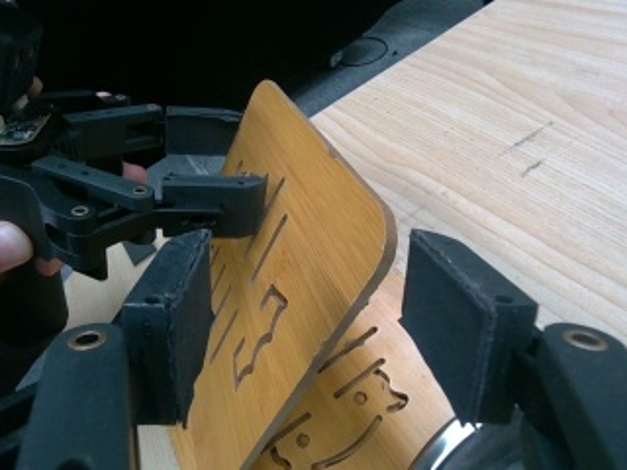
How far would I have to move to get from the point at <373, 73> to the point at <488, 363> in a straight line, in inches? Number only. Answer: 62.3
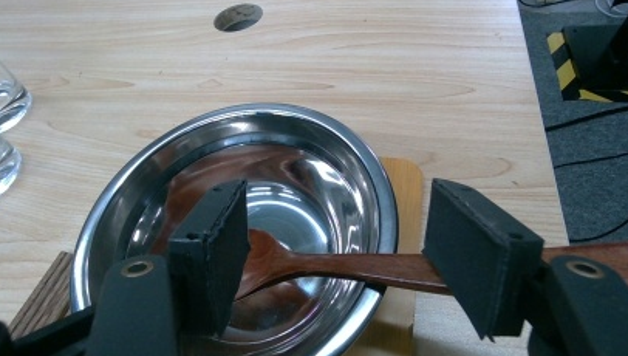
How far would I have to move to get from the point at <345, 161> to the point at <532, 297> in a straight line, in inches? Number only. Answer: 4.0
